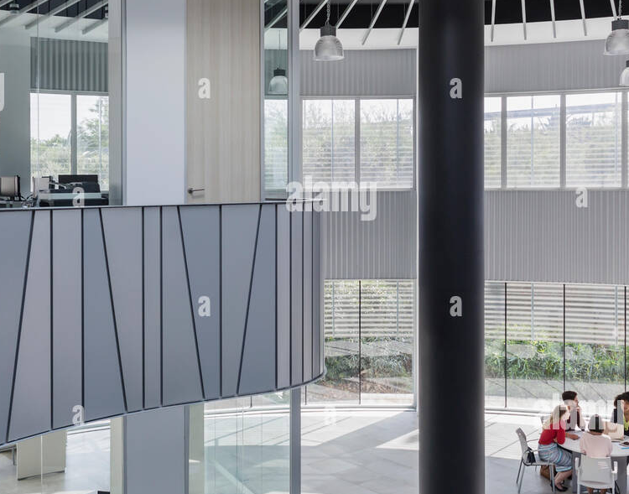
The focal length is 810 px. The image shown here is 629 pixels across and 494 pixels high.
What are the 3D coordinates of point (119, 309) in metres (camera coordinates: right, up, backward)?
(-1.58, -0.50, -6.61)

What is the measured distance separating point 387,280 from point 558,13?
6.12 metres

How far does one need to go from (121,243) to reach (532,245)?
10.8 meters

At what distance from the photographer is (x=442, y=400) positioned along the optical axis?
29.1 ft

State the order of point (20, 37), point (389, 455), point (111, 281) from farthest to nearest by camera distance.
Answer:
point (389, 455) > point (20, 37) > point (111, 281)

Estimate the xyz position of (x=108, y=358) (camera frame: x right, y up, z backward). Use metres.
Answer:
(-1.65, -0.89, -6.53)

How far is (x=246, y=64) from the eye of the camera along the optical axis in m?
9.21

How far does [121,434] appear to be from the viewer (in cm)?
855

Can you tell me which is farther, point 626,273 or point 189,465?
point 626,273

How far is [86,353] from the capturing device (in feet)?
21.0

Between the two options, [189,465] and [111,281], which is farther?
[189,465]

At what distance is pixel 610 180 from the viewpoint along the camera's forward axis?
1510cm

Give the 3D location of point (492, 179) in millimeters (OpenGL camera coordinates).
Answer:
(3555, 1338, -16023)

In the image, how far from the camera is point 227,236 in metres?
7.20

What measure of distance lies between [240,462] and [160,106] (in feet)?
13.3

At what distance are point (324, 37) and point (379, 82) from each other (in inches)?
178

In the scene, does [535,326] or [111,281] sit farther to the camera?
[535,326]

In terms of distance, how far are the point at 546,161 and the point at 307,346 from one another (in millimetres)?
9349

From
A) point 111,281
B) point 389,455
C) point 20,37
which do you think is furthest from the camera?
point 389,455

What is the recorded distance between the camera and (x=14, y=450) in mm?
8493

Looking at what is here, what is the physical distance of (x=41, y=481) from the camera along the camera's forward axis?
862 centimetres

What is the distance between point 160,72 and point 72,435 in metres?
4.05

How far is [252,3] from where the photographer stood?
9248 mm
